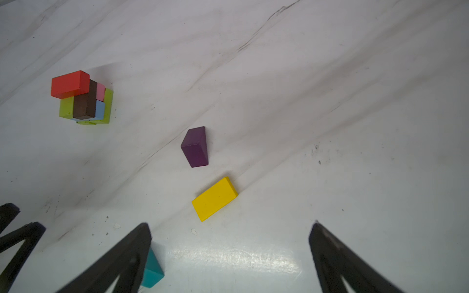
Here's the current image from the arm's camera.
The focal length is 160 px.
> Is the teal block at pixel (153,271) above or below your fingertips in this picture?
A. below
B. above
A
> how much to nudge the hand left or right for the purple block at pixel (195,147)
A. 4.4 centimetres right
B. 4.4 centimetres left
B
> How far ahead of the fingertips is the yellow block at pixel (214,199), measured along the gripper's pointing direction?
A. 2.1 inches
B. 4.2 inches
B
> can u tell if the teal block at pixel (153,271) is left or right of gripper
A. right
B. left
B
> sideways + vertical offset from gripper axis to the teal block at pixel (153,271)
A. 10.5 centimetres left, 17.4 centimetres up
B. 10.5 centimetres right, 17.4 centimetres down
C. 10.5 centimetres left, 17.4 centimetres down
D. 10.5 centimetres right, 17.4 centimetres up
C
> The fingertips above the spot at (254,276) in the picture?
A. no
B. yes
B
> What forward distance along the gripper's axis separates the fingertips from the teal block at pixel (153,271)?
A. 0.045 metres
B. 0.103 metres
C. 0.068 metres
C
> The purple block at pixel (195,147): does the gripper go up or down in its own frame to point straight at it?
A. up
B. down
B
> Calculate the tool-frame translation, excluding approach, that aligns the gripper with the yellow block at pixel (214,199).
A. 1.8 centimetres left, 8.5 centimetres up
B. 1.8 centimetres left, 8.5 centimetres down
B
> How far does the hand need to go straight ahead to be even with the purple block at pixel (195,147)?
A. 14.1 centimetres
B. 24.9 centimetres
A
